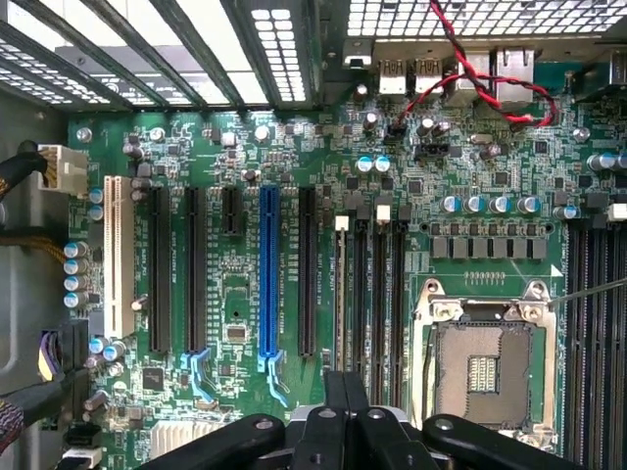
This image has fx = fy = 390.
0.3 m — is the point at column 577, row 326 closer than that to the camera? Yes.
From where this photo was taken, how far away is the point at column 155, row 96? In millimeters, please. 195 mm.
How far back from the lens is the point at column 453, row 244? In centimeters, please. 20 cm.
